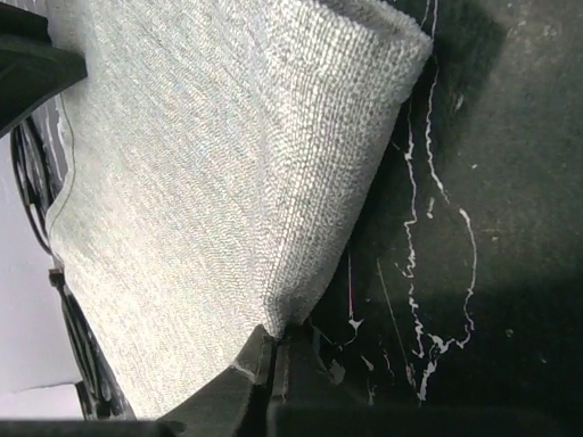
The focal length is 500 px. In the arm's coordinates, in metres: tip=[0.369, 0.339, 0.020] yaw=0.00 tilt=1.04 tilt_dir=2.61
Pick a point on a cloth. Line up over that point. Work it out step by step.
Cloth: at (230, 110)
Spot straight below the gripper: (288, 332)
Offset right in the picture ≈ -0.026 m
Offset up in the picture ≈ 0.063 m
Picture right, in the arm's axes = (cos(yaw), sin(yaw)) = (cos(0.00), sin(0.00)) = (1.000, 0.000)
Picture up, in the arm's axes = (-sin(yaw), cos(yaw)) = (0.000, 1.000)
Move = offset right * picture right + offset up * picture up = -0.026 * (1.000, 0.000) + 0.063 * (0.000, 1.000) = (-0.026, 0.063) m
Target = tip + move = (0.369, 0.339) + (-0.026, 0.063) = (0.343, 0.402) m
Length of the move = sqrt((-0.026)^2 + 0.063^2) = 0.068 m
Lined up to begin with (within 0.02 m)? 0.068 >= 0.02, so no
